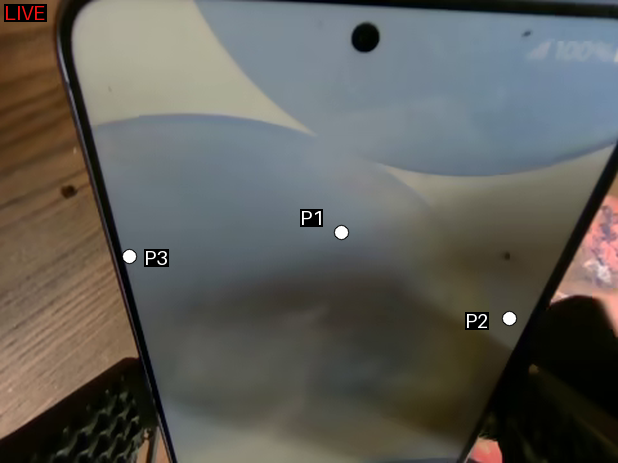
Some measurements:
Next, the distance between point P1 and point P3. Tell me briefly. It comes to 34 millimeters.
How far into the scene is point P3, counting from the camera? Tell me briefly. Maybe 67 millimeters.
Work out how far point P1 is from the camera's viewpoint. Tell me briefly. Point P1 sits about 63 millimeters away.
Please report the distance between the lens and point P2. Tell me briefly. Maybe 71 millimeters.
